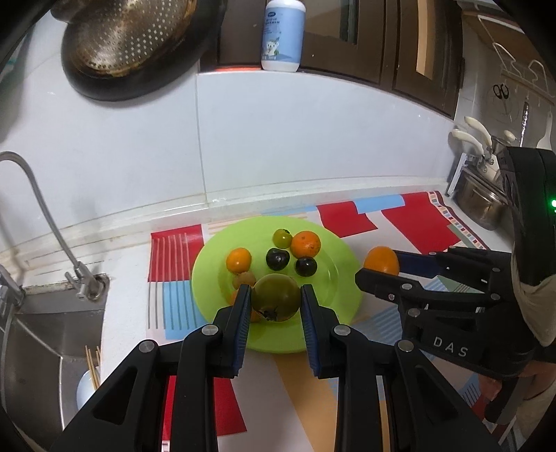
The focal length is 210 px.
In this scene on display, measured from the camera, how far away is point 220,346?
2.81 inches

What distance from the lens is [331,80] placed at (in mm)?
254

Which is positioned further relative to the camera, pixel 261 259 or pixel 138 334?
pixel 261 259

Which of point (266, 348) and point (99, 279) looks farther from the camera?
point (99, 279)

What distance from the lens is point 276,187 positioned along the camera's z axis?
13.88 inches

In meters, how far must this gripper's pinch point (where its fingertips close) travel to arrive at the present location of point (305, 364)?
0.117

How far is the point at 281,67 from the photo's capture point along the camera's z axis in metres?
0.234

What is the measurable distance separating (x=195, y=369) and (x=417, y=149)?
0.558 m

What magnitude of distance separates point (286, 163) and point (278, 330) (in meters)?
0.247

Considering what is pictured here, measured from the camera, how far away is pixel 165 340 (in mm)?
188

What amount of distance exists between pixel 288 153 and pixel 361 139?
0.477ft

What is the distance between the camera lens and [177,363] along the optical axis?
62mm

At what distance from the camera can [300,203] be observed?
0.369 metres

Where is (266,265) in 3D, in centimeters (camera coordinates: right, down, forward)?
(-1.2, 3.9, 28.3)

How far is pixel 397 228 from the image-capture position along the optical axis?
0.372 m

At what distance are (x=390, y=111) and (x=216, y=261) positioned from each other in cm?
40.5

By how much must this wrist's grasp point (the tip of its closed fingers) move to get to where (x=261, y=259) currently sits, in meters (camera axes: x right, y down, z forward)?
(-0.020, -0.003, 0.161)

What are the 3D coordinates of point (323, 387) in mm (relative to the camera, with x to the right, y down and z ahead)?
(47, 150, 169)

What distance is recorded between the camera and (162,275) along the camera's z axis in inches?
9.95

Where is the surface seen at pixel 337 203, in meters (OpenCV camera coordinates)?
(0.117, -0.061, 0.390)

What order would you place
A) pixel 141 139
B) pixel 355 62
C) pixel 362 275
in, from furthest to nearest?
pixel 355 62 → pixel 141 139 → pixel 362 275

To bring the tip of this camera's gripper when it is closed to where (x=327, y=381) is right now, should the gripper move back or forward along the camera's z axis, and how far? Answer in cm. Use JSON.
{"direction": "forward", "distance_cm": 4.3}

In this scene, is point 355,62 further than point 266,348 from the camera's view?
Yes

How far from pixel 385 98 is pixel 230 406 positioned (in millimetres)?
499

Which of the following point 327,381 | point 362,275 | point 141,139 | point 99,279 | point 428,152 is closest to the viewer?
point 362,275

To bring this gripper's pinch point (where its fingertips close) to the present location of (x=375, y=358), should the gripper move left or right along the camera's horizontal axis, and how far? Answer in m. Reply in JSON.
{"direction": "right", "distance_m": 0.037}

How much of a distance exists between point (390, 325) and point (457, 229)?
0.376m
